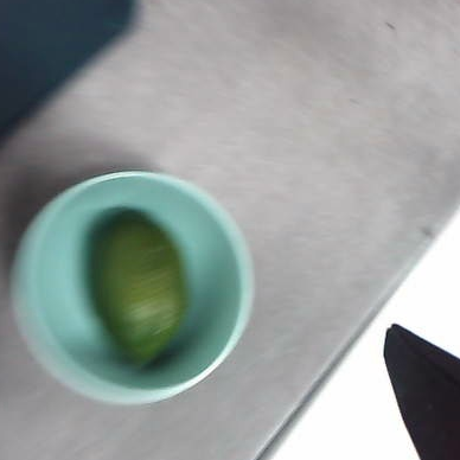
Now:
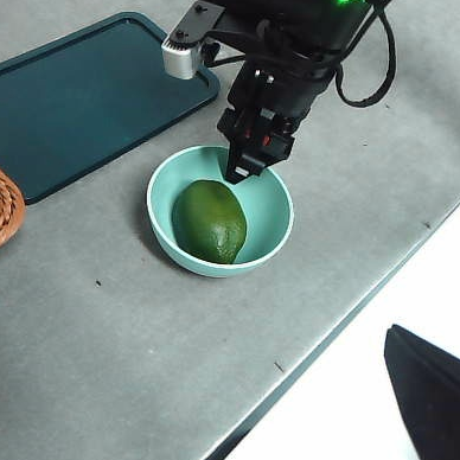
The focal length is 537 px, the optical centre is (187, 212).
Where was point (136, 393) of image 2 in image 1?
out of view
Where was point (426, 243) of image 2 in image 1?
[423, 260]
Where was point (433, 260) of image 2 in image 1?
[429, 288]
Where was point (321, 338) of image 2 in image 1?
[278, 428]
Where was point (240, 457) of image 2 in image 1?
out of view
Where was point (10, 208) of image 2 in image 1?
out of view
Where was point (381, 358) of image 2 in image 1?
[352, 446]
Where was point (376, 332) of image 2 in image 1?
[348, 408]
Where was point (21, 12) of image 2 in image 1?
out of view
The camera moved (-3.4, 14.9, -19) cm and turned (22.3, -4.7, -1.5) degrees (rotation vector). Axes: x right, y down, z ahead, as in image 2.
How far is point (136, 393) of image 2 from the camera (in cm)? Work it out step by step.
In image 1: out of view, so can't triangulate
Depth by eye ≈ 39.6 cm
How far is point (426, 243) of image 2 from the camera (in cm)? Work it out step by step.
In image 1: (423, 260)
Lens distortion: small
With the camera's turn undone = (423, 260) rotated by (-22.3, 4.7, 1.5) degrees = (508, 507)
Disparity in y = 507 - 243 = 264 px
Pixels from centre = 507 - 212 = 295 px
Depth = (focal length × move down - pixels from centre × move ahead) / disparity = (537 × 14.9 - 295 × (-19)) / 264 = (8001.3 - (-5605)) / 264 = 13606.3 / 264 = 51.5 cm
